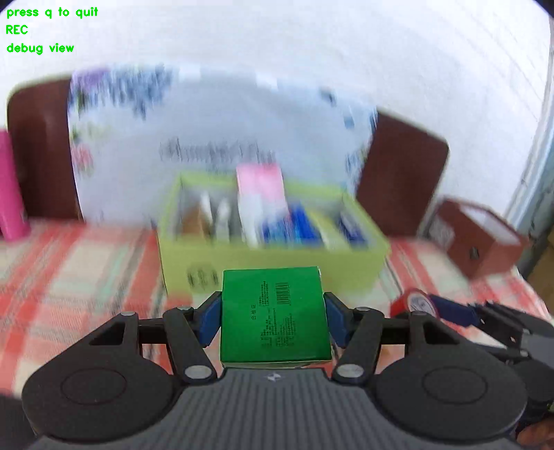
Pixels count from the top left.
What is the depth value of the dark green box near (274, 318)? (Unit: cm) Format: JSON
{"value_cm": 12.5}
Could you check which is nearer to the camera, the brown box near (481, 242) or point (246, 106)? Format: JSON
{"value": "point (246, 106)"}
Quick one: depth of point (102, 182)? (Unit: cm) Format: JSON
{"value_cm": 33.9}
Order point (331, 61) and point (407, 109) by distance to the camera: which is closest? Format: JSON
{"value": "point (331, 61)"}
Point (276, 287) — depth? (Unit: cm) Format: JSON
{"value_cm": 13.8}
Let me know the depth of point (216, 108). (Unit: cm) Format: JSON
{"value_cm": 32.2}
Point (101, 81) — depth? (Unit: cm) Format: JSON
{"value_cm": 25.7}
